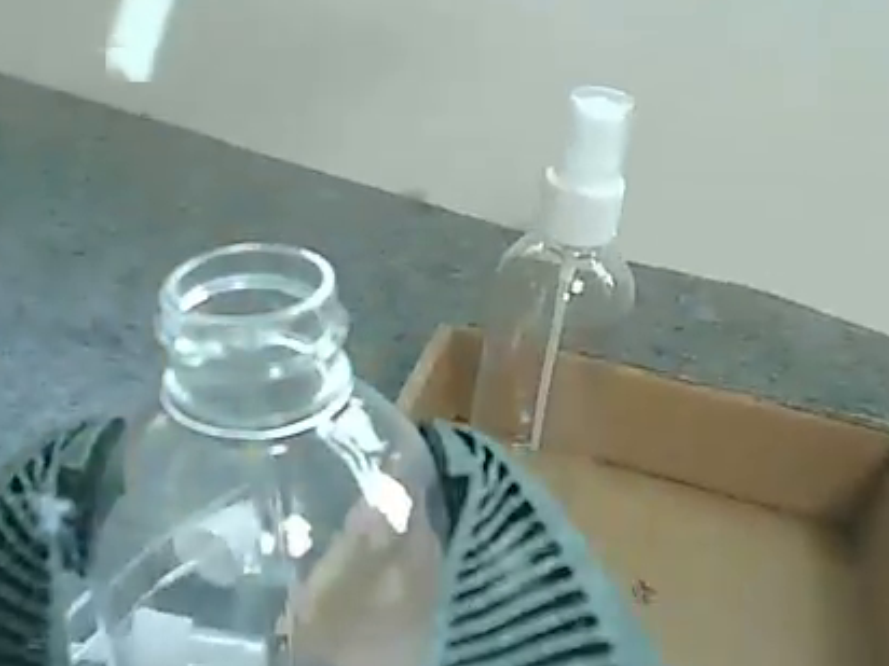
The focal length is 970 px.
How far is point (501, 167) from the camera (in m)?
0.498
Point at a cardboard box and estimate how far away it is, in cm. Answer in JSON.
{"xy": [780, 544], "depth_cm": 31.2}
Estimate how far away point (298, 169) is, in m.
0.559
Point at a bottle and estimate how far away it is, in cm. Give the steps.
Position in the image: (564, 281)
Edge pixels: (514, 244), (633, 295)
Size in pixels = √((633 − 514)² + (295 − 244)²) = 129 px
Real size ≈ 3.7 cm
Distance from the camera = focal length × real size ÷ size in pixels = 970 × 3.7 ÷ 129 = 27.8 cm
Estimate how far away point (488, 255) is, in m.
0.479
